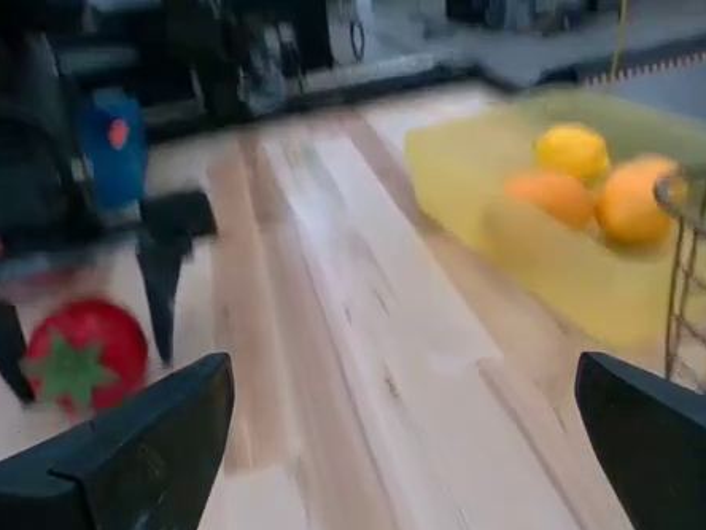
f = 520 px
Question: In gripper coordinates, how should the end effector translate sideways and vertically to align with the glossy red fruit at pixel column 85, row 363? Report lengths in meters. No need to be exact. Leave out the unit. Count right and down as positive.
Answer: (-0.16, 0.08)

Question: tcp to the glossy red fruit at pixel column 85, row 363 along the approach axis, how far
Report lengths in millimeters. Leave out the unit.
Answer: 154

